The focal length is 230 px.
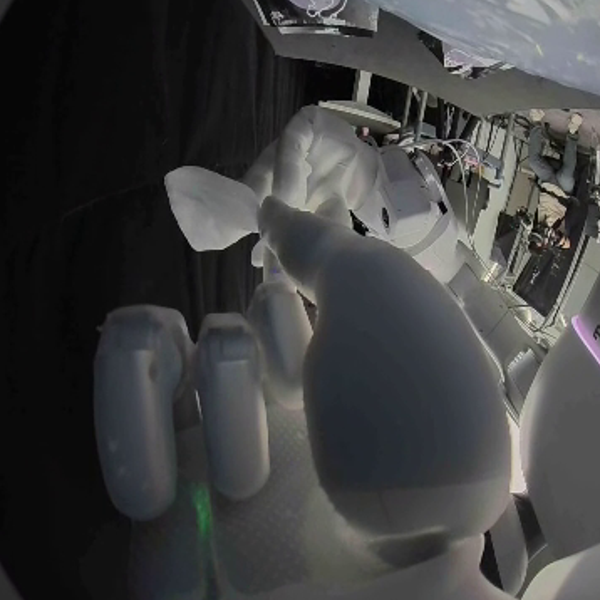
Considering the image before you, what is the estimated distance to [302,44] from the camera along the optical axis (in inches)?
15.99

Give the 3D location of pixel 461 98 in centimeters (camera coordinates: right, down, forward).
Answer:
(41.1, -42.5, 39.3)

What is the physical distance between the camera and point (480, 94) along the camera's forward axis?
0.33 metres

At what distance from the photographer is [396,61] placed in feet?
1.22

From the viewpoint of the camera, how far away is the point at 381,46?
33.4 cm

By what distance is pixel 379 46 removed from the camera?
1.100 ft

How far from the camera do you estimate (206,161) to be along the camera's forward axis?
834 millimetres

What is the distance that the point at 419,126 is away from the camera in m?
0.99

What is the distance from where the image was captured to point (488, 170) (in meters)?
1.08

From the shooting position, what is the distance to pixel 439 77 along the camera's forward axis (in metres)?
0.36
